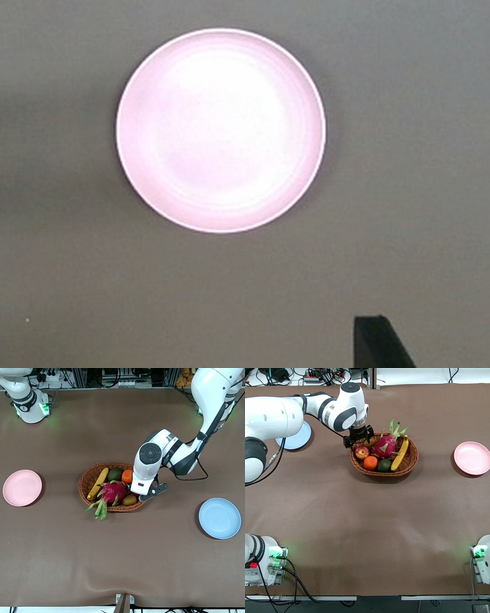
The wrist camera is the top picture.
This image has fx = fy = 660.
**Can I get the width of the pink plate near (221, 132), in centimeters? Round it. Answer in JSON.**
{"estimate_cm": 20}

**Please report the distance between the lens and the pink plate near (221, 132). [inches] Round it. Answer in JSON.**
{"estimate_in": 25}

